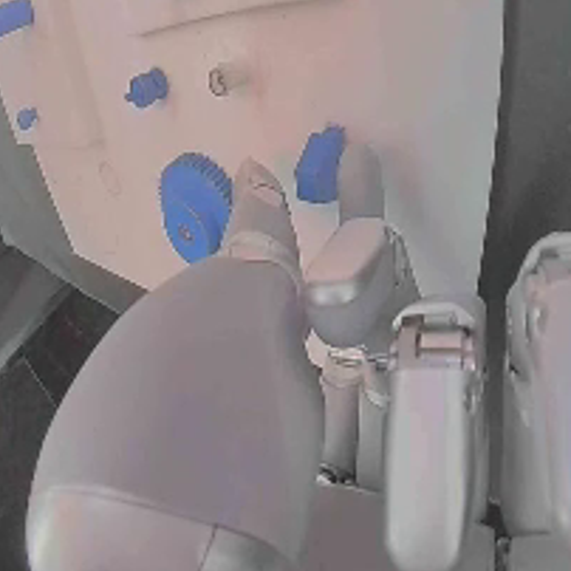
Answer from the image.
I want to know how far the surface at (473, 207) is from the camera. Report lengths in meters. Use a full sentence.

Relative to the camera, the surface at (473, 207) sits at a depth of 0.125 meters.

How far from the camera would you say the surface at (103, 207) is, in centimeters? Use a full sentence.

The surface at (103, 207) is at a depth of 28.8 centimeters.

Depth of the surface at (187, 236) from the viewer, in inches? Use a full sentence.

From where the picture was taken, the surface at (187, 236) is about 8.1 inches away.

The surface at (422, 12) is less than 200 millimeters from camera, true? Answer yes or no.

Yes

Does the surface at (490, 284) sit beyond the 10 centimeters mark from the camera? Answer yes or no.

Yes

